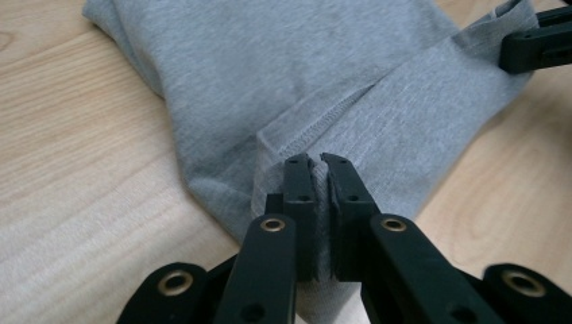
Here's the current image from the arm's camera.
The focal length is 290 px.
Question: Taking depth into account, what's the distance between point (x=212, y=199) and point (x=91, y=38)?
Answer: 0.119 m.

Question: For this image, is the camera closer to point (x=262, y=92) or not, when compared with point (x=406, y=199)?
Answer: No.

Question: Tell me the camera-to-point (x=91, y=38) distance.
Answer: 0.154 m.

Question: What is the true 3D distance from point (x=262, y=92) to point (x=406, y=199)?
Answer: 0.087 m.

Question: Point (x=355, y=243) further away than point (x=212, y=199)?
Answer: No.

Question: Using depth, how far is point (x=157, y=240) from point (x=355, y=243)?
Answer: 0.081 m.

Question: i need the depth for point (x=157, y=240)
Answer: 0.117 m.

